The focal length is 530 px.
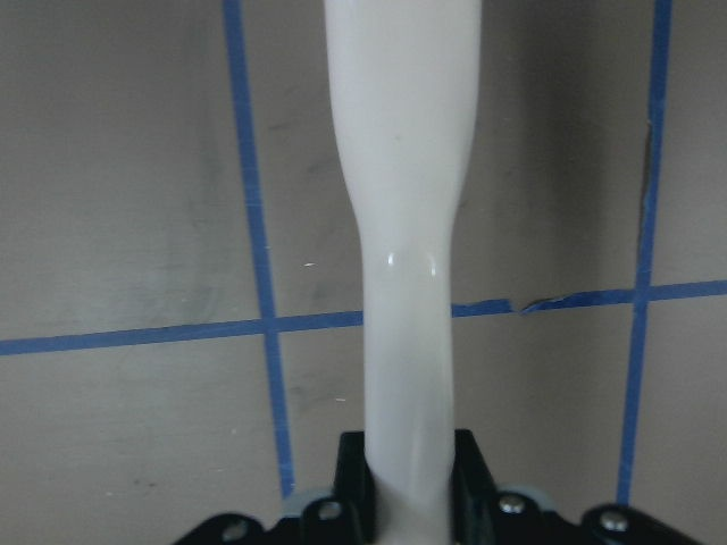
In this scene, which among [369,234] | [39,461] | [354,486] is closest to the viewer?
[354,486]

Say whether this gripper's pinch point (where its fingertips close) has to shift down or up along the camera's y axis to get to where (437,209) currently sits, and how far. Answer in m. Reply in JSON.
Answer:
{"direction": "up", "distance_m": 0.076}

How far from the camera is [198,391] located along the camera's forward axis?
343mm

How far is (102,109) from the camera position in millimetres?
292

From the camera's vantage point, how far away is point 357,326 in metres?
0.334

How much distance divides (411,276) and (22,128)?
266 mm

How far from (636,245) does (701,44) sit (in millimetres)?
117

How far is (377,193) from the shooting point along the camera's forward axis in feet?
0.475

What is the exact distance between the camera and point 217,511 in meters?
0.369

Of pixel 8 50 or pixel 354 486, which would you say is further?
pixel 8 50

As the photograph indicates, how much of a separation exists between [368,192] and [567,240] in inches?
8.44

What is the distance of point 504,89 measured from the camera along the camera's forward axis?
29.6 centimetres

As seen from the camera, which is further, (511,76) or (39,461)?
(39,461)

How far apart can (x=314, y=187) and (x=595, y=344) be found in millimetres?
207

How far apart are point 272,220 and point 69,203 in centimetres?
11.7

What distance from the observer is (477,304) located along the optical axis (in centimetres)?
33.3

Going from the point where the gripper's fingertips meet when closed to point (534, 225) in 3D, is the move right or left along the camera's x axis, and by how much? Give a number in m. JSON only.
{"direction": "right", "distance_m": 0.090}

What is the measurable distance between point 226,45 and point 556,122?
189 mm

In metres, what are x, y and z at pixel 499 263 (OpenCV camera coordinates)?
(0.083, -0.006, 0.326)

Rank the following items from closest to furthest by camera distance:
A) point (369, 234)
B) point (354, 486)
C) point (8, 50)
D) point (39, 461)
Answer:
point (354, 486) → point (369, 234) → point (8, 50) → point (39, 461)

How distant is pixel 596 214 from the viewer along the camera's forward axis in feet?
1.044

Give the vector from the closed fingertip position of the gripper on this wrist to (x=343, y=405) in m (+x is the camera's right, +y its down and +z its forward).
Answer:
(-0.026, 0.029, 0.189)

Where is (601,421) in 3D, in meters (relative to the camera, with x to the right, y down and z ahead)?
(0.162, 0.101, 0.360)

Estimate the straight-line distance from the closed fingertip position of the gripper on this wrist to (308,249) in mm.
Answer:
180

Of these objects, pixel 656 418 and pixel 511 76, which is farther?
pixel 656 418

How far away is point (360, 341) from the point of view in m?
0.337

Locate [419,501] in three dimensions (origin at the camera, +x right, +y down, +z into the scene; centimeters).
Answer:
(1.4, 6.0, 13.8)
